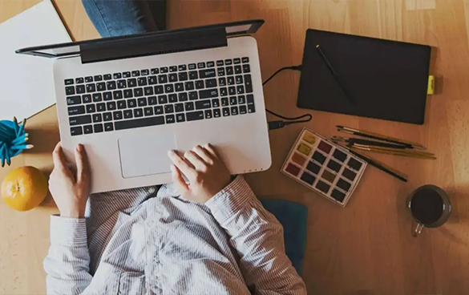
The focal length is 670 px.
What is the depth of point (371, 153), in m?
1.369
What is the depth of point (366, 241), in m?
1.353
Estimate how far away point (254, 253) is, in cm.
123.9
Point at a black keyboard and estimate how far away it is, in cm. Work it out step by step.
Pixel: (159, 95)
Edges: (69, 107), (252, 84)
Size in the image = √((252 - 69)² + (107 - 84)²) = 184 px
Actual size ≈ 34.1 cm
Distance = focal length · actual size / size in the image = 670 · 34.1 / 184 = 124.2 cm
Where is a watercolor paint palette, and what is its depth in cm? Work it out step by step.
Pixel: (324, 167)
Edges: (292, 147), (356, 186)
Size in the image = √((356 - 292)² + (186 - 147)²) = 75 px
Actual size ≈ 15.1 cm
Distance = focal length · actual size / size in the image = 670 · 15.1 / 75 = 134.9 cm
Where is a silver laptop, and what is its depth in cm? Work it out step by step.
Pixel: (161, 102)
Edges: (58, 107), (262, 94)
Size in the image = √((262 - 58)² + (107 - 94)²) = 204 px
Actual size ≈ 37.9 cm
Distance = focal length · actual size / size in the image = 670 · 37.9 / 204 = 124.5 cm
